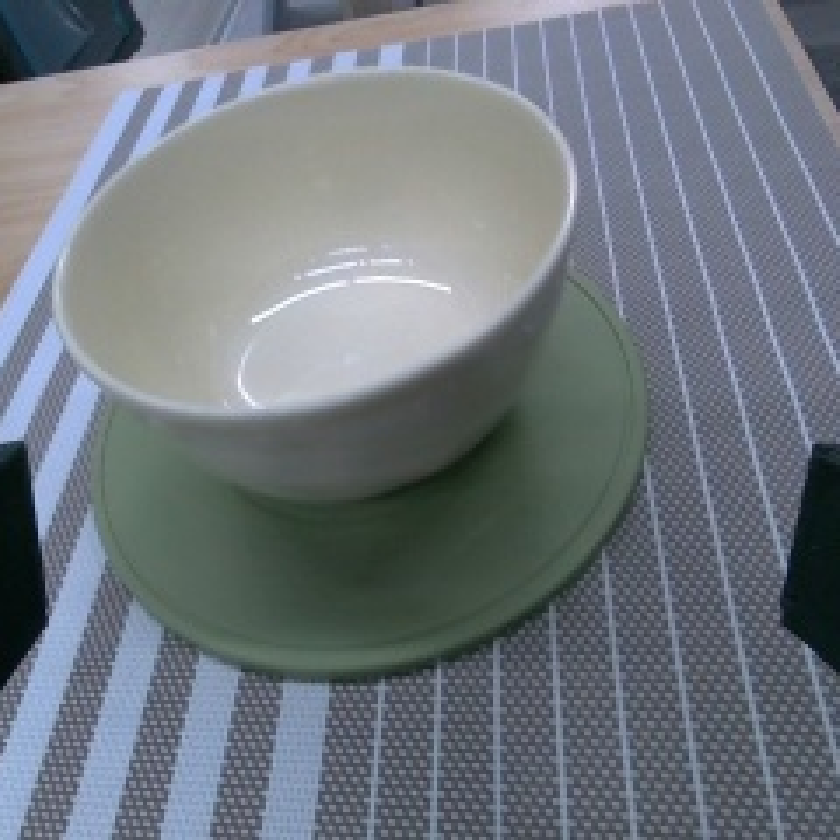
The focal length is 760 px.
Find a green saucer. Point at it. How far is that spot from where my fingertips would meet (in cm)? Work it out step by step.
Where the fingertips would meet: pixel (408, 464), depth: about 11.2 cm
Green saucer: pixel (362, 586), depth: about 18.4 cm
Forward = object depth - fingertip depth = 18.4 - 11.2 = 7.2 cm
Right of the fingertips: about -0.5 cm
Down from the fingertips: about 3.4 cm
Distance = sqrt(forward^2 + right^2 + down^2) = sqrt(7.2^2 + (-0.5)^2 + 3.4^2) = 8.0 cm
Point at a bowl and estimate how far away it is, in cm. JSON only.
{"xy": [309, 271], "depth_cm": 23.1}
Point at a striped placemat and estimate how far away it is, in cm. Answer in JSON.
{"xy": [645, 719], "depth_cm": 15.7}
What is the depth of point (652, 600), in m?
0.172
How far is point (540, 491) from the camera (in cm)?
19.0
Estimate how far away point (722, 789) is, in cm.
14.6
